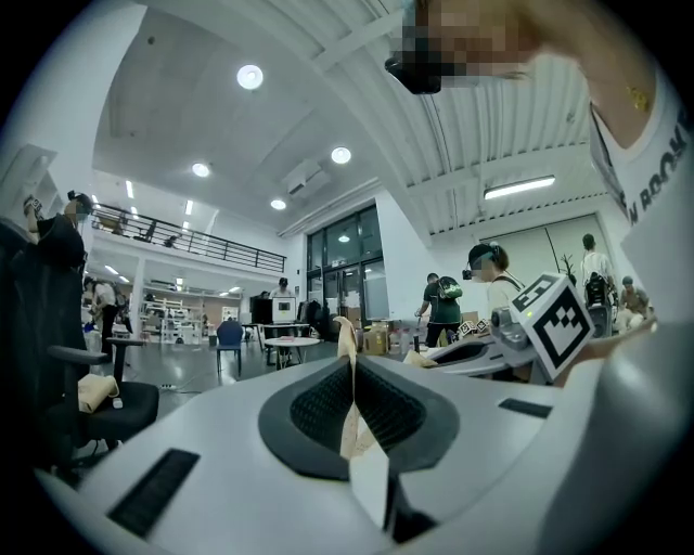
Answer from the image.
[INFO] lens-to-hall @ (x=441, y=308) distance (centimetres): 235
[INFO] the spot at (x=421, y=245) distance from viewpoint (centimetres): 386
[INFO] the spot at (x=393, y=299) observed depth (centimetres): 404
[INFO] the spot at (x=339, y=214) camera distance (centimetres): 549
